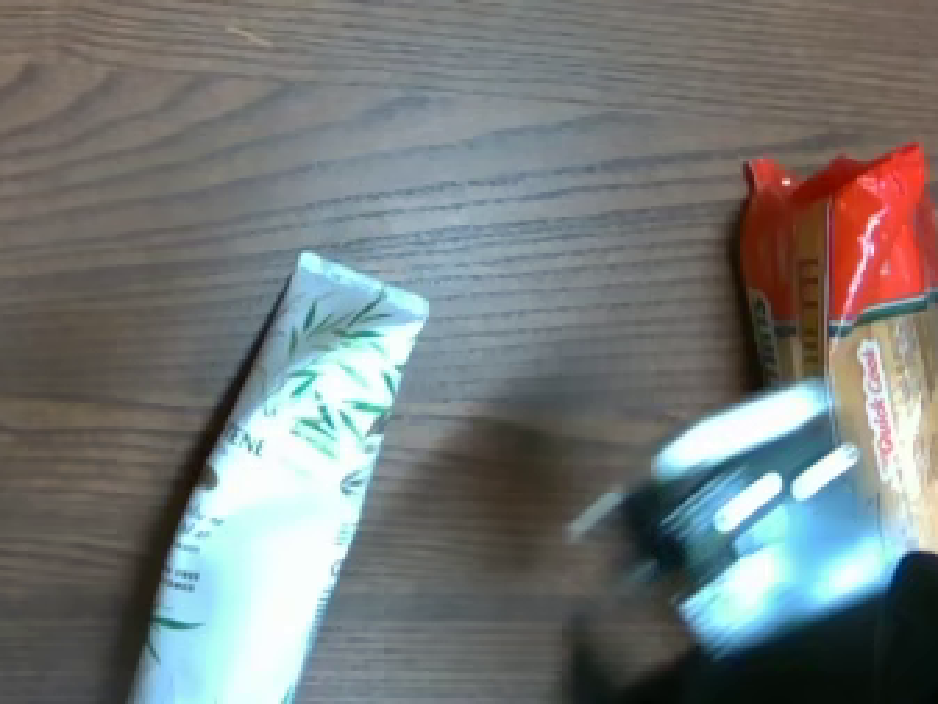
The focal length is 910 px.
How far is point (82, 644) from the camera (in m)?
0.321
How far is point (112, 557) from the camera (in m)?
0.324
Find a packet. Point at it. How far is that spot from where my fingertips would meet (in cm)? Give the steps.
Where the fingertips would meet: pixel (380, 604), depth ≈ 9.5 cm
Packet: pixel (268, 521), depth ≈ 29.2 cm
Ahead = object depth - fingertip depth = 29.2 - 9.5 = 19.7 cm
Right of the fingertips ≈ -3.8 cm
Down from the fingertips ≈ 4.3 cm
Distance = √(ahead² + right² + down²) = √(19.7² + (-3.8)² + 4.3²) = 20.5 cm
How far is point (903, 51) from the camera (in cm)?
38.9
